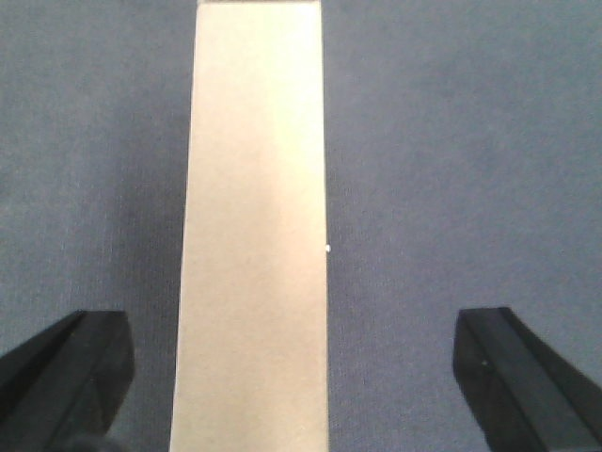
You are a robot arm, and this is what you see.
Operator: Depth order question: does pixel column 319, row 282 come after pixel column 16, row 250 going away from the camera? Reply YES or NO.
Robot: NO.
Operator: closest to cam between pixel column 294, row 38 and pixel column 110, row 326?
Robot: pixel column 110, row 326
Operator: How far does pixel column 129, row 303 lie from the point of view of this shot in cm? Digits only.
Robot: 30.9
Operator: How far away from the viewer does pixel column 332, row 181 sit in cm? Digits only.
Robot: 33.9
